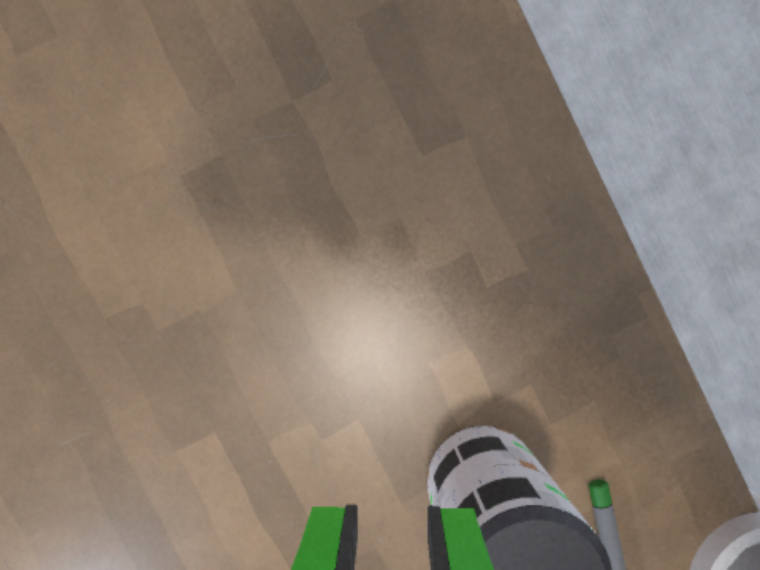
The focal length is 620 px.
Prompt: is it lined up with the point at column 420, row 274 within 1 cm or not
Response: no

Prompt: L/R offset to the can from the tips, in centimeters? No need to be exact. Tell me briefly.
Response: Should be 5 cm to the right.

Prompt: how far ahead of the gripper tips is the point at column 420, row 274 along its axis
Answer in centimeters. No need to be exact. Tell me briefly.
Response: 24 cm.

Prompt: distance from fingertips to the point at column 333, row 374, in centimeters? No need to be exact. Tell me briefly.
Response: I estimate 24 cm.

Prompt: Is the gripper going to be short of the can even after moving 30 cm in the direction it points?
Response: no

